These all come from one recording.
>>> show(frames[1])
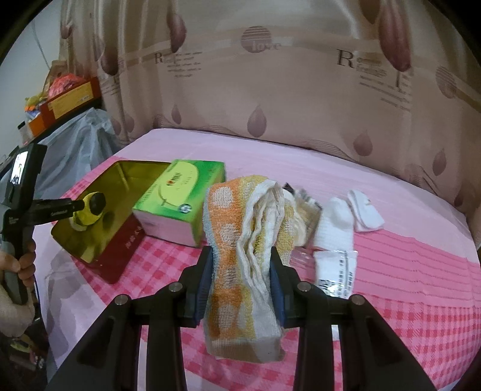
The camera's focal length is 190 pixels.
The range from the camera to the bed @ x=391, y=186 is 33.6 cm.
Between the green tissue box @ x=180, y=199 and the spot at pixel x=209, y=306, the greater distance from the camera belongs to the green tissue box @ x=180, y=199.
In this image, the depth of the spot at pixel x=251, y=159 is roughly 42.0 cm.
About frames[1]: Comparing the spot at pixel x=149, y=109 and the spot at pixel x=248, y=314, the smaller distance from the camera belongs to the spot at pixel x=248, y=314.
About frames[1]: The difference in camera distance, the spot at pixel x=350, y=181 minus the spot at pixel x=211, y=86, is -8.5 cm.
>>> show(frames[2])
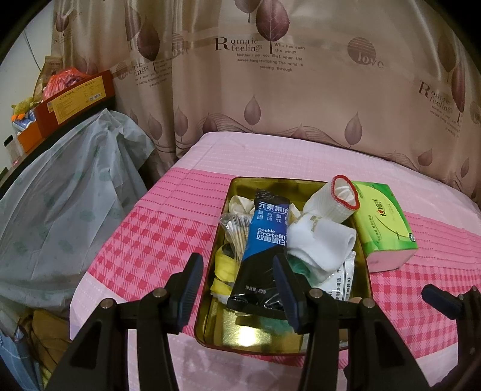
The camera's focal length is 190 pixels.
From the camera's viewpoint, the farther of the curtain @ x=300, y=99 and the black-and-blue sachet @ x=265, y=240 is the curtain.
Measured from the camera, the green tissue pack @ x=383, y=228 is 17.5 cm away.
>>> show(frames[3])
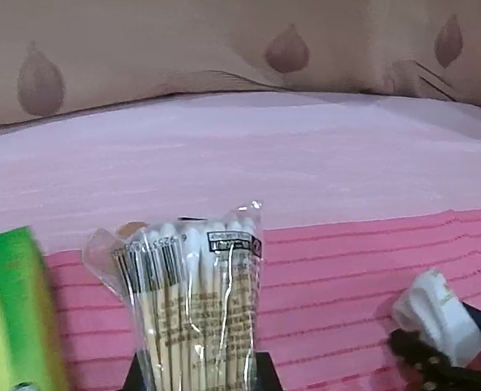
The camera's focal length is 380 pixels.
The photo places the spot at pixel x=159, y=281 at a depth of 10.9 cm.
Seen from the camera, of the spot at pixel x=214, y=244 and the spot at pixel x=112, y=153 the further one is the spot at pixel x=112, y=153.
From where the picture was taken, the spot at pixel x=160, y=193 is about 33.4 cm away.
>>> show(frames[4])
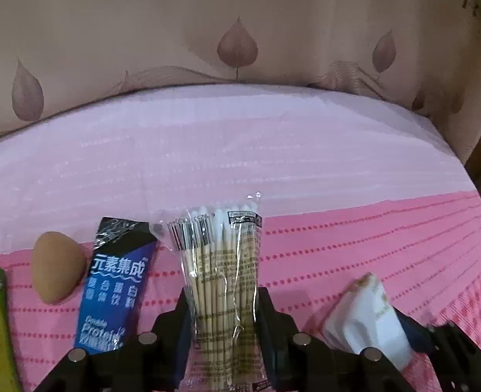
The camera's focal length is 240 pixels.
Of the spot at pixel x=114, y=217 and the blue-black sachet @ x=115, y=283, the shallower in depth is the blue-black sachet @ x=115, y=283.
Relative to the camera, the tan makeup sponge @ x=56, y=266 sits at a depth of 11.3 cm.
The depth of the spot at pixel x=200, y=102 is 27.8 cm.
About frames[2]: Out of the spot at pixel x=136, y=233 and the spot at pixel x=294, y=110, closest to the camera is the spot at pixel x=136, y=233.
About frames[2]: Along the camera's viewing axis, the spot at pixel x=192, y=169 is 40.2 cm out.
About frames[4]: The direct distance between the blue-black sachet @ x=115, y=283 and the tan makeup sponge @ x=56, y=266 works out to 4.3 cm.
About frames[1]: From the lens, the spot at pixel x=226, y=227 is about 11.7 cm away.
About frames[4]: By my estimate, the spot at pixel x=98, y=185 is 19.1 cm from the camera.
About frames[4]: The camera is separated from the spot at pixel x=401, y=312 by 15.6 cm.
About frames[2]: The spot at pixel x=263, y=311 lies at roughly 12.6 cm from the camera.
